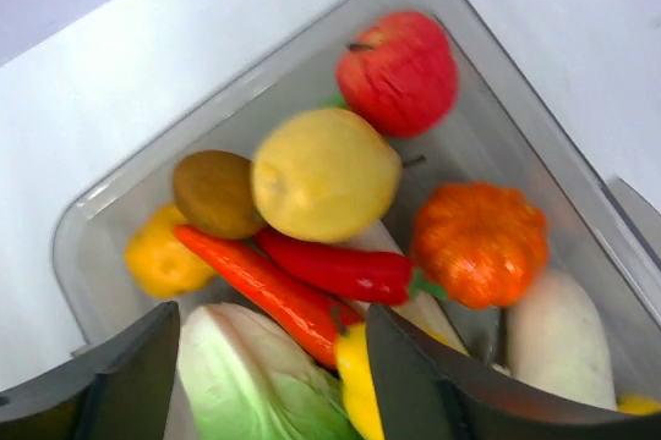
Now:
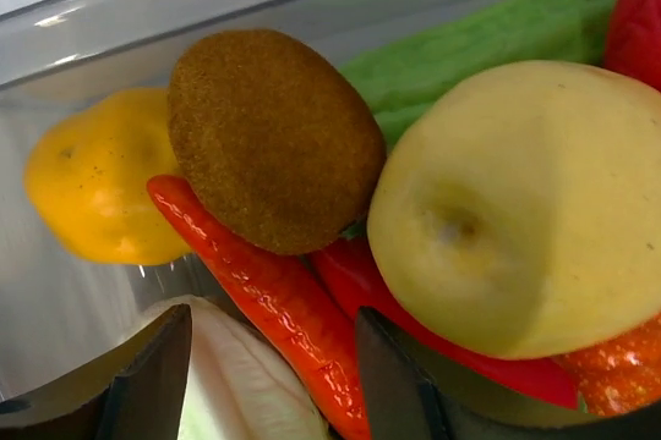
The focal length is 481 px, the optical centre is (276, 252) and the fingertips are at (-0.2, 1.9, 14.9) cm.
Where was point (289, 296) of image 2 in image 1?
[250, 265]
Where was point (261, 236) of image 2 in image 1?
[225, 232]
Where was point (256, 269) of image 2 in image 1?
[230, 254]
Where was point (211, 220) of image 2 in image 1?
[204, 237]
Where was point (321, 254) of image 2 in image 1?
[260, 238]
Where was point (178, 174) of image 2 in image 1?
[187, 223]
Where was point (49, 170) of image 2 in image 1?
[133, 247]
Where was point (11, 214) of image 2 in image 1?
[120, 283]
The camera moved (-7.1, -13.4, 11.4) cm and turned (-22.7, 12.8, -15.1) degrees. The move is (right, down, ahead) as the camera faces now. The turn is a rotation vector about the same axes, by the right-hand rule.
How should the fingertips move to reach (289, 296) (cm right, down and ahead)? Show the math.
In image 1: (250, 265)
Lens distortion: small
Corrected for the turn = (250, 265) rotated by (22.7, -12.8, 15.1) degrees = (157, 40)
Shift in y = 40 - 296 = -256 px
Pixels from centre = 40 - 252 = -212 px
Depth = (focal length * move down - pixels from centre * move ahead) / shift = (481 * (-13.4) - (-212) * 11.4) / (-256) = (-6445.4 - (-2416.8)) / (-256) = -4028.6 / (-256) = 15.7 cm
Right of the camera = (x - centre x) * depth / focal length = (289 - 276) * 15.7 / 481 = 0.4 cm
Down from the camera = (y - centre y) * depth / focal length = (296 - 252) * 15.7 / 481 = 1.4 cm
Offset = (right, down, depth) - fingertips = (0.4, 1.4, 15.7) - (-0.2, 1.9, 14.9) = (0.6, -0.5, 0.8) cm
If I closed now, would that point be between the fingertips? maybe
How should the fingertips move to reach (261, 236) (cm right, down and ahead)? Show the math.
In image 1: (225, 232)
Lens distortion: small
Corrected for the turn = (225, 232) rotated by (22.7, -12.8, 15.1) degrees = (136, -10)
Shift in y = -10 - 236 = -246 px
Pixels from centre = -10 - 252 = -262 px
Depth = (focal length * move down - pixels from centre * move ahead) / shift = (481 * (-13.4) - (-262) * 11.4) / (-246) = (-6445.4 - (-2986.8)) / (-246) = -3458.6 / (-246) = 14.1 cm
Right of the camera = (x - centre x) * depth / focal length = (261 - 276) * 14.1 / 481 = -0.4 cm
Down from the camera = (y - centre y) * depth / focal length = (236 - 252) * 14.1 / 481 = -0.5 cm
Offset = (right, down, depth) - fingertips = (-0.4, -0.5, 14.1) - (-0.2, 1.9, 14.9) = (-0.2, -2.4, -0.8) cm
If I closed now, would that point be between the fingertips? no
